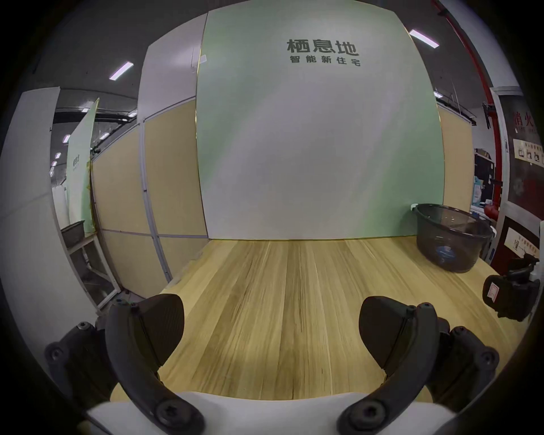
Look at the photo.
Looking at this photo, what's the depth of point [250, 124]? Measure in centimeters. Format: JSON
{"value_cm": 55.1}
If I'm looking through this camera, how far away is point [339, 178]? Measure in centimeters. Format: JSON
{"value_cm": 56.0}
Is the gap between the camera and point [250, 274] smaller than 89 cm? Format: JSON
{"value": true}
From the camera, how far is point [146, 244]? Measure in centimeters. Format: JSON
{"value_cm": 82.5}
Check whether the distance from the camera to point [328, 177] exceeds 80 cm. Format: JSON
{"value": false}
